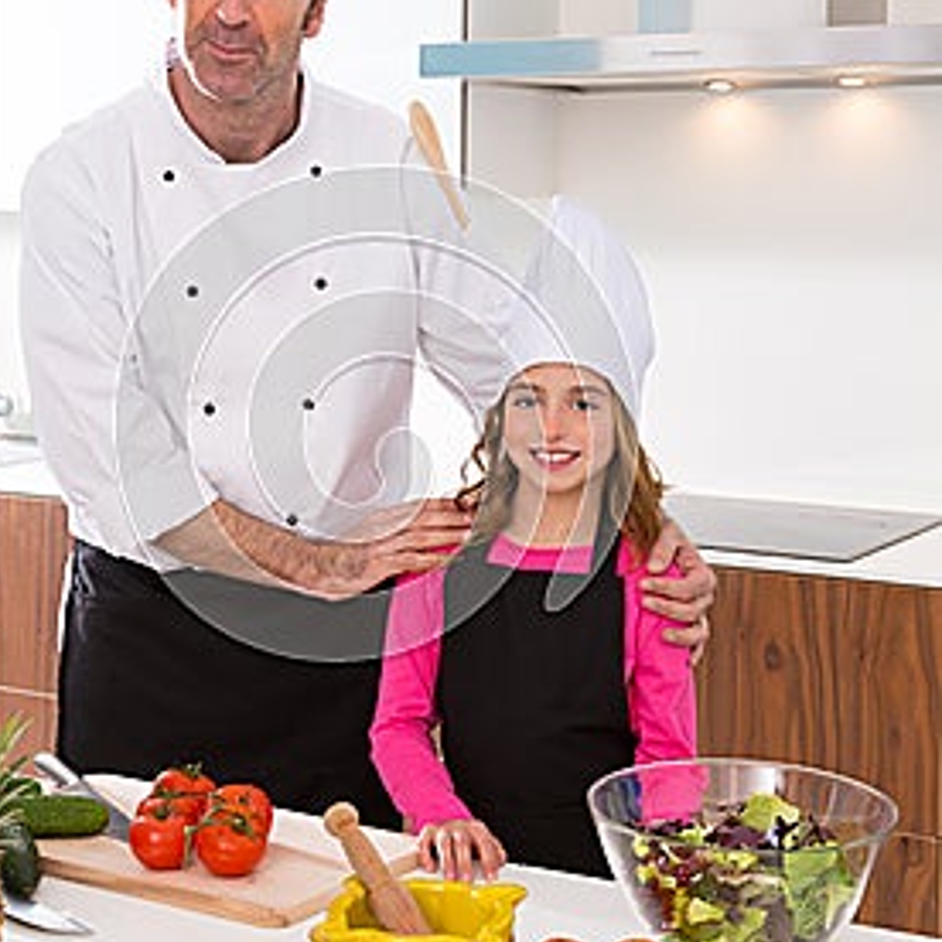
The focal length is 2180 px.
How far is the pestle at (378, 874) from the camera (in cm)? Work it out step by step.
Opposite edges: (331, 807), (414, 935)
True size ≈ 9.6 cm
Apparent size = sqrt((414 - 331)^2 + (935 - 807)^2) = 153 px
Distance = focal length * true size / apparent size = 2180 * 9.6 / 153 = 136.8 cm
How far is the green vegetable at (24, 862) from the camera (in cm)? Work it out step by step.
Opposite edges: (21, 824), (21, 900)
True size ≈ 5.3 cm
Apparent size = 900 - 824 = 76 px
Distance = focal length * true size / apparent size = 2180 * 5.3 / 76 = 152.0 cm
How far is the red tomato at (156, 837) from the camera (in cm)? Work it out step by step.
Opposite edges: (160, 802), (160, 872)
True size ≈ 5.1 cm
Apparent size = 872 - 802 = 70 px
Distance = focal length * true size / apparent size = 2180 * 5.1 / 70 = 158.8 cm
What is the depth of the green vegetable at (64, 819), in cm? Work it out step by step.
Opposite edges: (20, 817), (109, 815)
True size ≈ 6.7 cm
Apparent size = sqrt((109 - 20)^2 + (817 - 815)^2) = 89 px
Distance = focal length * true size / apparent size = 2180 * 6.7 / 89 = 164.1 cm
